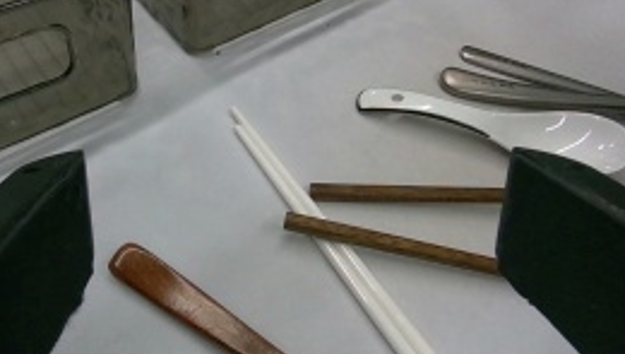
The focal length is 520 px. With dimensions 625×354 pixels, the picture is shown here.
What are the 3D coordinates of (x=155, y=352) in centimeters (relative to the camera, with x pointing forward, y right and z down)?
(19.7, -6.0, 6.6)

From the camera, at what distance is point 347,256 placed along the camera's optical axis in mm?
235

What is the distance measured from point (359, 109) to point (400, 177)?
0.045 metres

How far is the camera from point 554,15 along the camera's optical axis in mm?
366

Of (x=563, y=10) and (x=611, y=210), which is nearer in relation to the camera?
(x=611, y=210)

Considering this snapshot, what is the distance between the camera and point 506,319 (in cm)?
23.2

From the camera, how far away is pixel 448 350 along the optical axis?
0.722 ft

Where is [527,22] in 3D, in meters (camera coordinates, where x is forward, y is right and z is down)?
(0.357, 0.142, -0.103)

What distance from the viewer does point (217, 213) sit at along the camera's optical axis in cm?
23.5

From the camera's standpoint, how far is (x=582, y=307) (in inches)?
3.30

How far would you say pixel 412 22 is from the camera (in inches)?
13.28

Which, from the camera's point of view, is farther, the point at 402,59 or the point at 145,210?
the point at 402,59

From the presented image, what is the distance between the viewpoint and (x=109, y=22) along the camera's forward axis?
8.58 inches

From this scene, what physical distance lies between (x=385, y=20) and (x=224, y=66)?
0.370 ft

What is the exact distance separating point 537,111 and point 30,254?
0.292 metres

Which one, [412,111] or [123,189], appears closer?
[123,189]

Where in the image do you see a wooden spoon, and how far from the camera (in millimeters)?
(227, 323), 204 millimeters

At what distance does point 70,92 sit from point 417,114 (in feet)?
0.571
